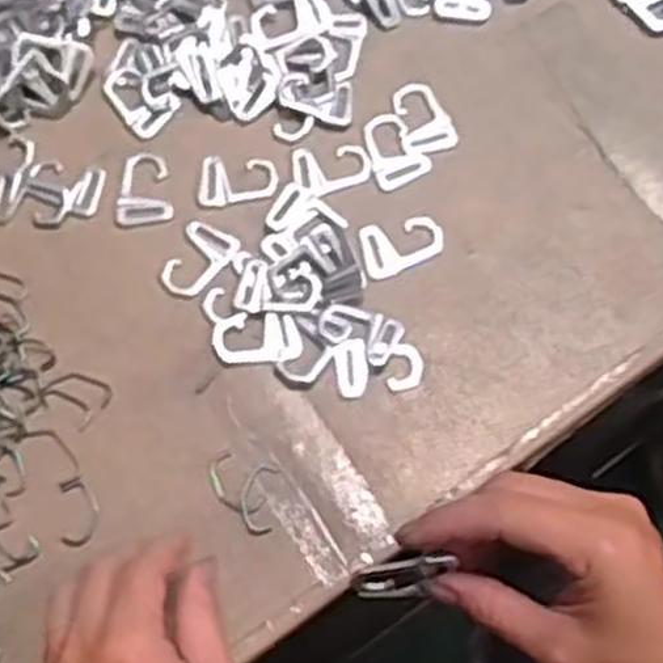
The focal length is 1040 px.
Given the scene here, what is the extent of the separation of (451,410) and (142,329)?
0.536 feet

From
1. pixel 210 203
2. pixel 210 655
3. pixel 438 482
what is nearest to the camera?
pixel 210 655

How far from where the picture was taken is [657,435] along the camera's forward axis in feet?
4.234

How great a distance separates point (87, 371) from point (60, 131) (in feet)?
0.455

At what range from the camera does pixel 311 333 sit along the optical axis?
533 millimetres

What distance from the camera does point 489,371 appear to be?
52.5cm

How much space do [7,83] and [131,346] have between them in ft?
0.545

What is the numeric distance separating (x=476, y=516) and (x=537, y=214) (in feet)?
0.756

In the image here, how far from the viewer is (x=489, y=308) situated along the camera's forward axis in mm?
538

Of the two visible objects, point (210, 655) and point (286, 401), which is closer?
point (210, 655)

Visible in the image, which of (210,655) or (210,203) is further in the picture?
(210,203)

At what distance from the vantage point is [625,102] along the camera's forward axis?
1.877 feet

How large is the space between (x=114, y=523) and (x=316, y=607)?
107 mm

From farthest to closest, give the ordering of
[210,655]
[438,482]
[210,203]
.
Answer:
1. [210,203]
2. [438,482]
3. [210,655]

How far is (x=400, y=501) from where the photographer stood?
0.500 metres

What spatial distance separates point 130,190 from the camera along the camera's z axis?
0.569m

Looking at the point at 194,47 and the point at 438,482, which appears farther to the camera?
the point at 194,47

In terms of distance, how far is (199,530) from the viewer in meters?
0.501

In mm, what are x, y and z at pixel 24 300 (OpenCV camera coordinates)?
(-160, -16, 546)

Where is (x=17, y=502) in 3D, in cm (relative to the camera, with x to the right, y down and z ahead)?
(-15.5, 8.4, 51.0)

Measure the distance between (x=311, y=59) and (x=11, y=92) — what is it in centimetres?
16.4

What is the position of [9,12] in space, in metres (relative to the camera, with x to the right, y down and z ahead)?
(-0.177, -0.175, 0.589)

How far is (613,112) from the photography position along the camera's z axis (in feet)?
1.870
